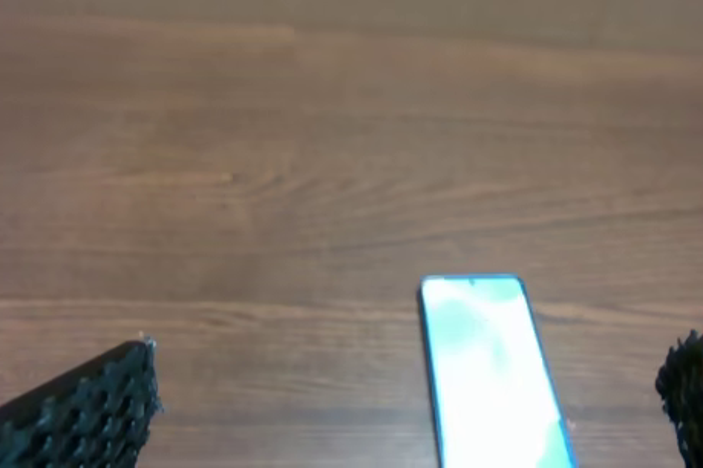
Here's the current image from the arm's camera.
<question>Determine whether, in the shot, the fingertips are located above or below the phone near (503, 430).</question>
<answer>Above.</answer>
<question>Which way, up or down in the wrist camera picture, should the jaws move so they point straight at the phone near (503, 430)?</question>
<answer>Down.</answer>
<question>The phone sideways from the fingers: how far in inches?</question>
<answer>Right: 2.5in.</answer>
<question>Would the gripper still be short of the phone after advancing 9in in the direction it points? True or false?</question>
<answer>False.</answer>
